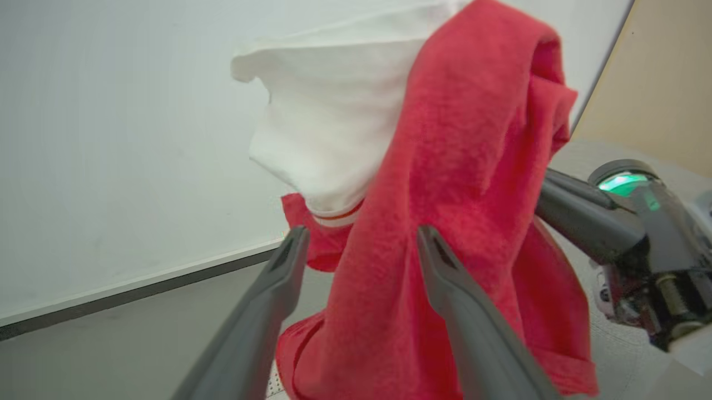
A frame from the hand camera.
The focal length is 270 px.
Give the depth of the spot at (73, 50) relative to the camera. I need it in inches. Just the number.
16.0
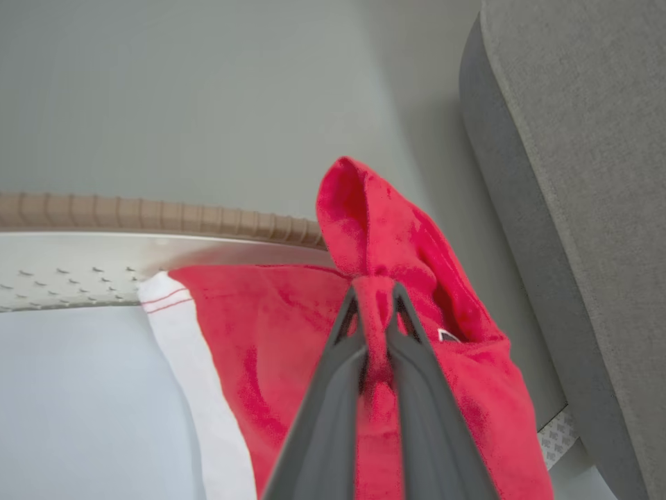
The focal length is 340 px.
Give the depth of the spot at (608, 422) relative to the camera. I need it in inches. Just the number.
10.5
